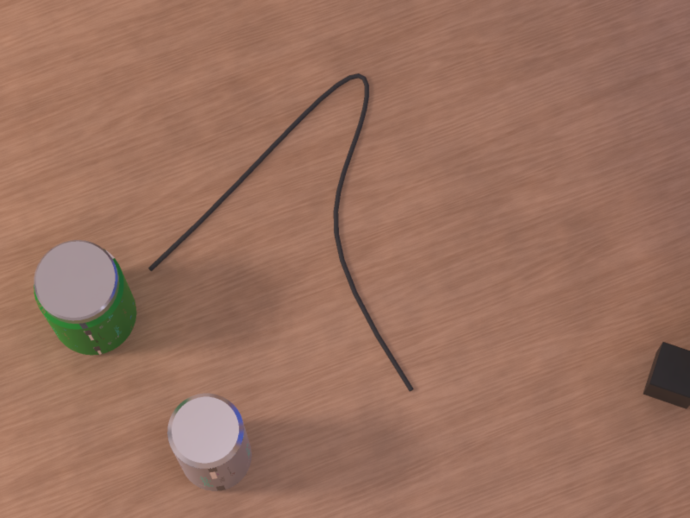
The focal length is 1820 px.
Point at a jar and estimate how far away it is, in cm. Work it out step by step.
Location: (84, 297)
Endpoints: (47, 321), (123, 273)
Apparent span = √((123 − 47)² + (321 − 273)²) = 90 px
Real span ≈ 7.9 cm
Depth = focal length × real span ÷ apparent span = 1820 × 7.9 ÷ 90 = 159.8 cm
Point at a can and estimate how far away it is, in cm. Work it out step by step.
Location: (210, 441)
Endpoints: (176, 459), (244, 425)
Apparent span = √((244 − 176)² + (459 − 425)²) = 76 px
Real span ≈ 6.4 cm
Depth = focal length × real span ÷ apparent span = 1820 × 6.4 ÷ 76 = 153.3 cm
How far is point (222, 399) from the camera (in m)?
1.571
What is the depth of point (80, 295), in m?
1.600
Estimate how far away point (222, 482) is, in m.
1.627
